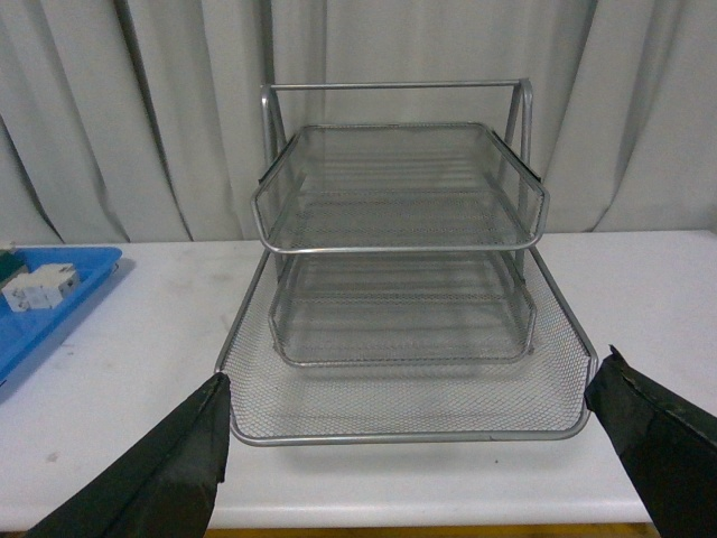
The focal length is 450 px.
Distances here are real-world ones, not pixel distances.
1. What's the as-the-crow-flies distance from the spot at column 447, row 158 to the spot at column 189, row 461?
They're about 62 cm apart.
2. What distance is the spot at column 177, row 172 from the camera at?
I'd estimate 66 cm.
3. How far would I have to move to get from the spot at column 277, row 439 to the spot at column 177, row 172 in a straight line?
It comes to 50 cm.
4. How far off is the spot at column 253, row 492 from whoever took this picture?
Its depth is about 36 cm.
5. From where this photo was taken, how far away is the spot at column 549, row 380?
33 cm or so.
